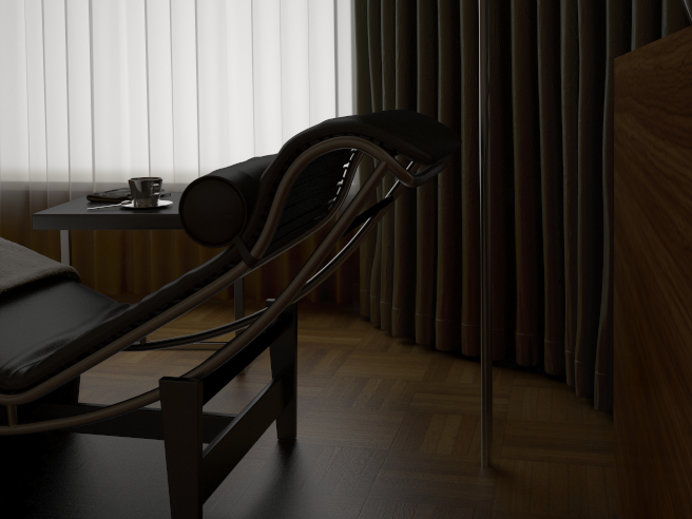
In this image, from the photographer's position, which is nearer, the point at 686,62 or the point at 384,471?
the point at 686,62

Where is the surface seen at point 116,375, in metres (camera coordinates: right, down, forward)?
(-0.69, 0.34, 2.84)

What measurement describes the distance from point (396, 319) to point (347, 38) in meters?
1.03

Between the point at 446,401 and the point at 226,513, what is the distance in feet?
2.70

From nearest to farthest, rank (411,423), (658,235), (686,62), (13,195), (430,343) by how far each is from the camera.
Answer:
(686,62)
(658,235)
(411,423)
(430,343)
(13,195)

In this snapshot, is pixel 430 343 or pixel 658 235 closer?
pixel 658 235

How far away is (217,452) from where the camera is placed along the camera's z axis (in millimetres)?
1849

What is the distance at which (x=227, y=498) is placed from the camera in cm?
202

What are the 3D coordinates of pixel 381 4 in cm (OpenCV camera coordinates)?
(12, -85, 305)

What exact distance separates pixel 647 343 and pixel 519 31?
5.46 ft

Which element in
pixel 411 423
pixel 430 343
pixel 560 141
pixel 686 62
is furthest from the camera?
pixel 430 343

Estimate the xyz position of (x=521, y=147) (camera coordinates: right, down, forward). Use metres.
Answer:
(0.51, -0.32, 2.68)

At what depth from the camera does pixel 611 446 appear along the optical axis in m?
2.26

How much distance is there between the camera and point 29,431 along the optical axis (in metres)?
1.79

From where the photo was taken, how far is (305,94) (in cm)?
344

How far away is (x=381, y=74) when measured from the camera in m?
3.15

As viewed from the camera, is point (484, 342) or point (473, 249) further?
point (473, 249)

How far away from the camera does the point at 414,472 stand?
213cm

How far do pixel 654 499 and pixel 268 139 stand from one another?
2.62 metres

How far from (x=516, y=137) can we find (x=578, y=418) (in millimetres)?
790

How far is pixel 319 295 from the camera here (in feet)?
11.6

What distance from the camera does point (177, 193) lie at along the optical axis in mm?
2943

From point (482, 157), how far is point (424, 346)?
1185 mm
